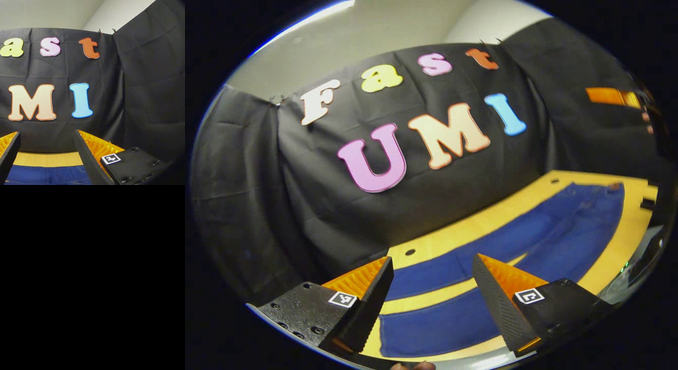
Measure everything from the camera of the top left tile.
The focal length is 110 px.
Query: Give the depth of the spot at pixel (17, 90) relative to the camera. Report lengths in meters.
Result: about 0.651 m
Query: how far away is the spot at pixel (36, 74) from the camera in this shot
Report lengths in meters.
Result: about 0.727 m
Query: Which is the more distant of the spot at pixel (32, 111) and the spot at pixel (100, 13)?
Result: the spot at pixel (100, 13)
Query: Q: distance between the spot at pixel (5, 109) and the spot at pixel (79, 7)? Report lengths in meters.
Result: about 1.982 m
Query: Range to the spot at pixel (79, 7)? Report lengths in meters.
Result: about 1.357 m
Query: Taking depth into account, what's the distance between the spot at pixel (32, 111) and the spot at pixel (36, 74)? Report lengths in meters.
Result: about 0.318 m
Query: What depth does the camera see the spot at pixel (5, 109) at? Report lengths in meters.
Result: about 0.604 m
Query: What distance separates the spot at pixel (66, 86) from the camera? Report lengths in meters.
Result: about 0.817 m
